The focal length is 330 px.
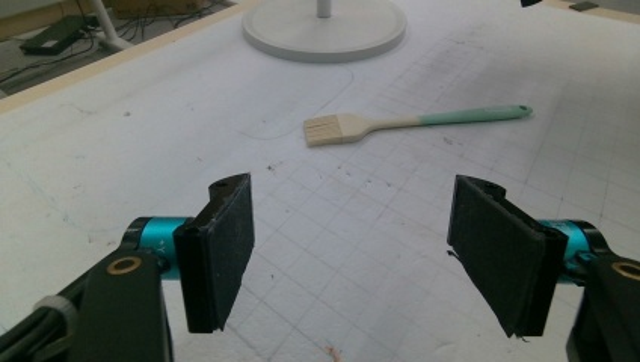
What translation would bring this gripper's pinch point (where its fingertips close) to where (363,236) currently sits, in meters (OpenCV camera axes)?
(0.017, 0.028, 0.093)

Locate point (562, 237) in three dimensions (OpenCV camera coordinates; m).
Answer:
(0.050, 0.012, 0.068)

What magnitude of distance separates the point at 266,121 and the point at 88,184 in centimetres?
14.3

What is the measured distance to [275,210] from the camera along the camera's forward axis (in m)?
0.220

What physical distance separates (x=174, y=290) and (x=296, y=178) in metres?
0.107

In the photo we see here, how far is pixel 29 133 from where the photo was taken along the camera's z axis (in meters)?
0.278

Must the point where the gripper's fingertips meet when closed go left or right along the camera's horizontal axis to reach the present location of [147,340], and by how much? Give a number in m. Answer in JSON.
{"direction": "left", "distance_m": 0.035}

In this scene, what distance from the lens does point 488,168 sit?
0.811 ft

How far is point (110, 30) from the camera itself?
64.38 inches

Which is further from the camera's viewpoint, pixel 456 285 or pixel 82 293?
pixel 456 285

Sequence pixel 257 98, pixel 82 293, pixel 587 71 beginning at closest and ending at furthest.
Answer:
pixel 82 293 → pixel 257 98 → pixel 587 71

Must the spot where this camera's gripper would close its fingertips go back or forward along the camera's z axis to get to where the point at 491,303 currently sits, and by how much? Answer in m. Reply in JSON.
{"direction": "back", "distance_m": 0.030}

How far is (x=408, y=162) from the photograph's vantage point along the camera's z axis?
9.91 inches

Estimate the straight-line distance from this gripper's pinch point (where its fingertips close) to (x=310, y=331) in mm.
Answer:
90

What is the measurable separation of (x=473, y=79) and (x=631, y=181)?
16.0 cm

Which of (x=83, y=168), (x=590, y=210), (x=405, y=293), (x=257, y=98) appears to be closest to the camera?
(x=405, y=293)

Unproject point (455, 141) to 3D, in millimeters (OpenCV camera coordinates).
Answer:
(111, -32, 269)

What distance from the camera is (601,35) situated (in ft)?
1.339

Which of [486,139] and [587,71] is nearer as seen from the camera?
[486,139]

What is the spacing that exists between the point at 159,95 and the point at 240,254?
0.282 m

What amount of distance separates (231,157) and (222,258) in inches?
7.39

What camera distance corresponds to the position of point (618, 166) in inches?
9.81

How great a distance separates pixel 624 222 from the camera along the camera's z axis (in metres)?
0.214

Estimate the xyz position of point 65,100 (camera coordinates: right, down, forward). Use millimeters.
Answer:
(-245, -77, 312)

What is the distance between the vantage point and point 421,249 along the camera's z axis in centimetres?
20.0

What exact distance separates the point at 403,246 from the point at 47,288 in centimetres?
20.7

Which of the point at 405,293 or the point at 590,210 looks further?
the point at 590,210
